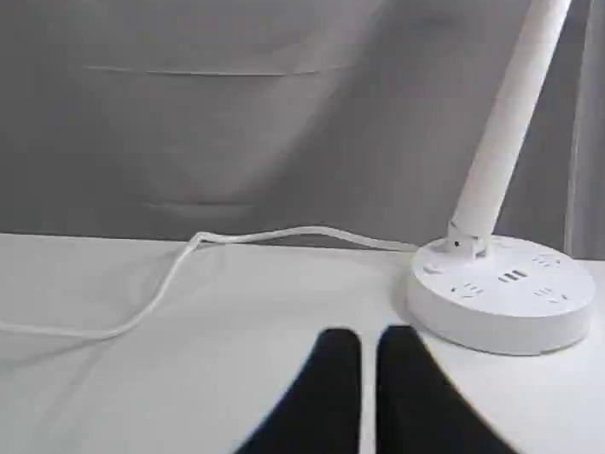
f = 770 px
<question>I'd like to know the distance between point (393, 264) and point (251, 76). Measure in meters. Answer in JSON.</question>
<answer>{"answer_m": 0.82}</answer>
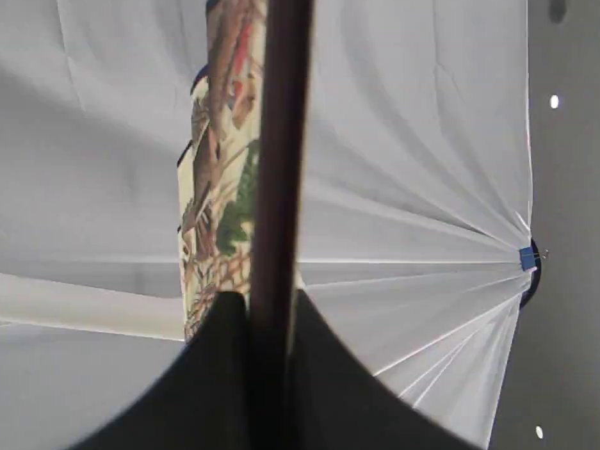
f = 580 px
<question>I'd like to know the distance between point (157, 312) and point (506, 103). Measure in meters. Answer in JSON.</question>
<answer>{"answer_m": 1.16}</answer>
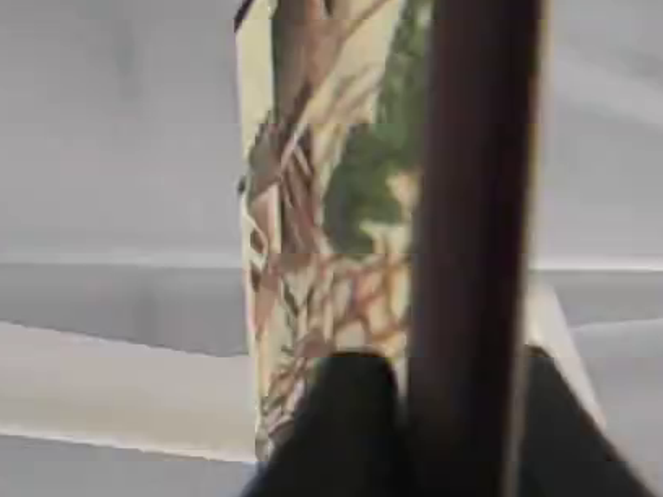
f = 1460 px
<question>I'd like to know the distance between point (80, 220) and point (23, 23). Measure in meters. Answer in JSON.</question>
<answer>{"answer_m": 0.17}</answer>
